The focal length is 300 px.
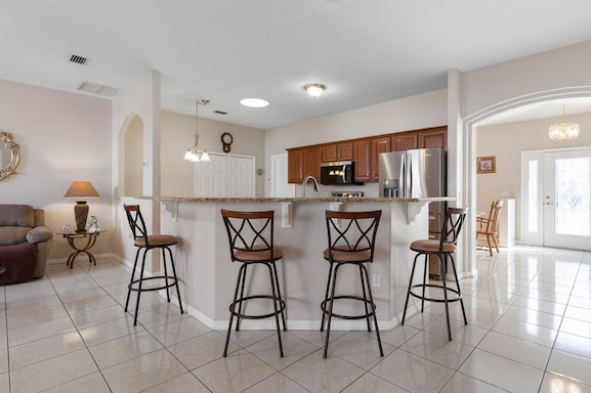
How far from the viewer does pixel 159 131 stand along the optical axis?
399cm

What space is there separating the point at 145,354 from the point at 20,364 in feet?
2.49

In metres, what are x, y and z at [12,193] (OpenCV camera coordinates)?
(-4.03, -0.04, 4.42)

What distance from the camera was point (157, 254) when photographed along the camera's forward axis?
154 inches

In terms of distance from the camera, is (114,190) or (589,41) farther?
(114,190)

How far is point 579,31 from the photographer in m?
2.87

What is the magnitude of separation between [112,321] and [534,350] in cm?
335

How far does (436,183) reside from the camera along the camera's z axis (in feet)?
12.9

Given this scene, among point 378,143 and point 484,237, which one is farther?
point 484,237

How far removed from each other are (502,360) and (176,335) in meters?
2.37

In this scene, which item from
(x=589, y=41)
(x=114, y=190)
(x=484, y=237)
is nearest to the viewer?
(x=589, y=41)

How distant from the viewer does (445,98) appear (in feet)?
14.7

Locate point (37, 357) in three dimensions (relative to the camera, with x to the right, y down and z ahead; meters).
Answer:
(-1.76, 1.10, 2.11)

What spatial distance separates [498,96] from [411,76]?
3.54ft

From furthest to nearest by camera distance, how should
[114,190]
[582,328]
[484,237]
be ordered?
[484,237] → [114,190] → [582,328]

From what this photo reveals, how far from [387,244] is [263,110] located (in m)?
4.11

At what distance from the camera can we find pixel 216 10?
8.65ft

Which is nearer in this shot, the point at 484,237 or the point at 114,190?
the point at 114,190

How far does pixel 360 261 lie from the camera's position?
213cm

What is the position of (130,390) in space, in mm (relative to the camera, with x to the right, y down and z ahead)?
(-937, 1104, 1743)

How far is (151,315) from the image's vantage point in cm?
280

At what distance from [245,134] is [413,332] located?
5.72 m

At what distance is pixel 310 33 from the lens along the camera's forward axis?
118 inches
